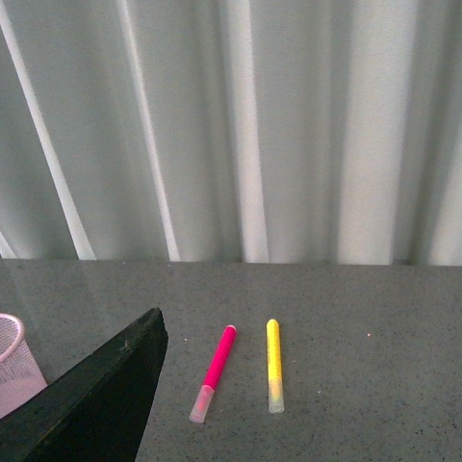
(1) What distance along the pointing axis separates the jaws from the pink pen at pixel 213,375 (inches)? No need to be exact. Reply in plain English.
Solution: Moving straight along its axis, the tool tip reaches the level of the pink pen at pixel 213,375 after 9 in.
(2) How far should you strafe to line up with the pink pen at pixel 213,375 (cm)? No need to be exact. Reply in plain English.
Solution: The side-to-side move that centers the gripper on the pink pen at pixel 213,375 is 9 cm to the left.
